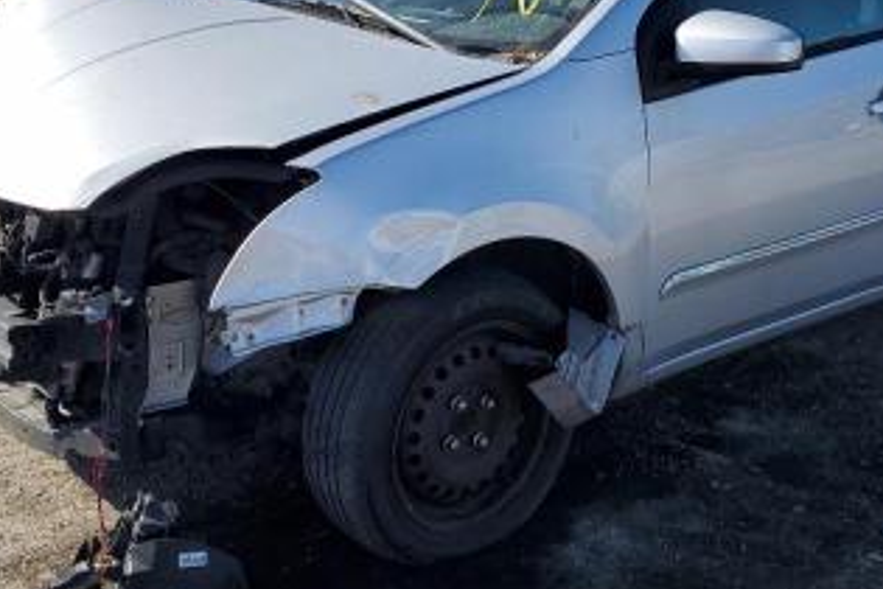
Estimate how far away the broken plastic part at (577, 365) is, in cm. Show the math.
Edges: (608, 325), (555, 420)
Actual span ≈ 27.2 cm
Span in pixels = √((608 − 555)² + (420 − 325)²) = 109 px
Focal length ≈ 1430 px
Depth = focal length × actual span / span in pixels = 1430 × 27.2 / 109 = 356.8 cm
